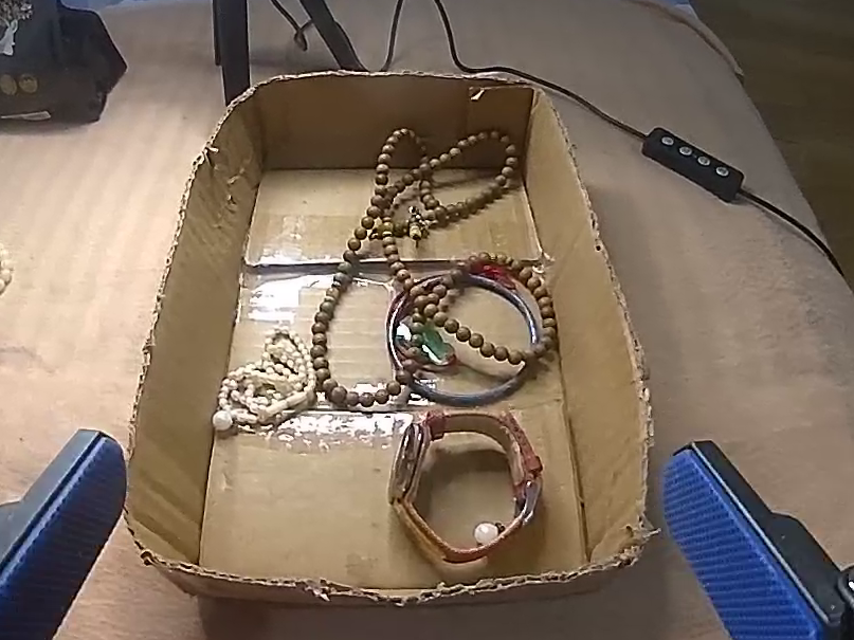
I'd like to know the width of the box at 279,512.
18.5 cm
